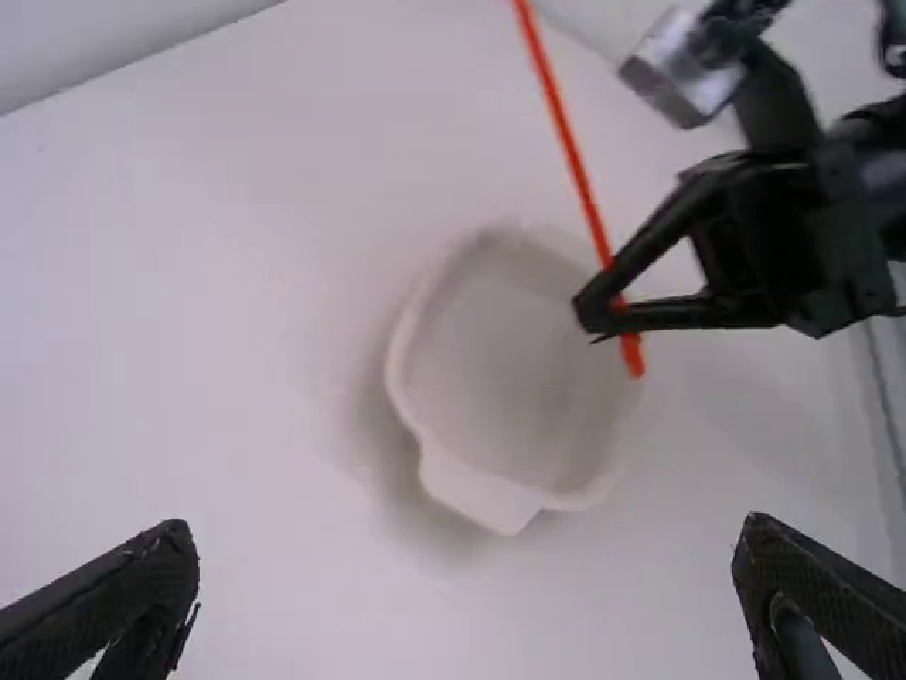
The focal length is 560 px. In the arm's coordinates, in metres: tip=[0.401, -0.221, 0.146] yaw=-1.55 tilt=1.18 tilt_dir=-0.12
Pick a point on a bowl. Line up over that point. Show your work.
Bowl: pixel (496, 369)
Spot straight below the gripper: below the image
Gap right in the image ~ 0.080 m
Gap up in the image ~ 0.185 m
Image right, in the arm's axes = (cos(yaw), sin(yaw)) = (cos(-1.55), sin(-1.55)) = (0.021, -1.000)
Image up, in the arm's axes = (-sin(yaw), cos(yaw)) = (1.000, 0.021)
Move = gap right * image right + gap up * image up = 0.080 * (0.021, -1.000) + 0.185 * (1.000, 0.021) = (0.187, -0.076) m
Target = tip + move = (0.401, -0.221) + (0.187, -0.076) = (0.588, -0.297) m
Length of the move = sqrt(0.187**2 + (-0.076)**2) = 0.202 m
Lined up before the move (within 0.02 m)? 0.202 >= 0.02, so no
